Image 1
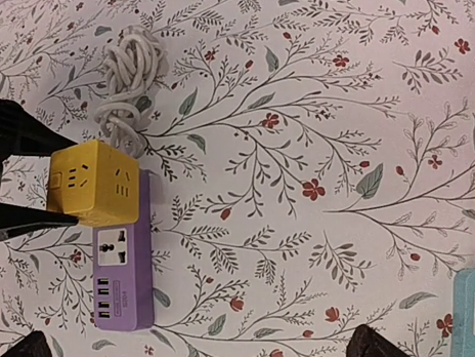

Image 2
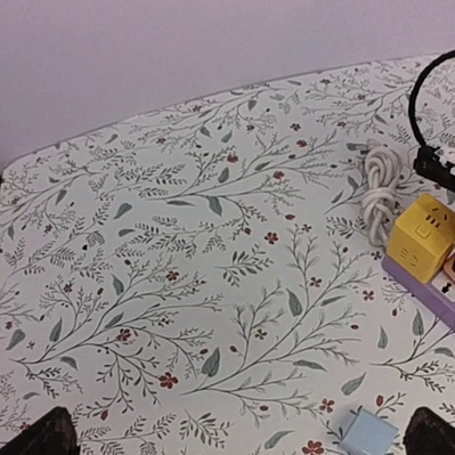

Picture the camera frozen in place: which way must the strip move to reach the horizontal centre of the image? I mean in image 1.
Right
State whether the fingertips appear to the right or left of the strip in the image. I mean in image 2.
Left
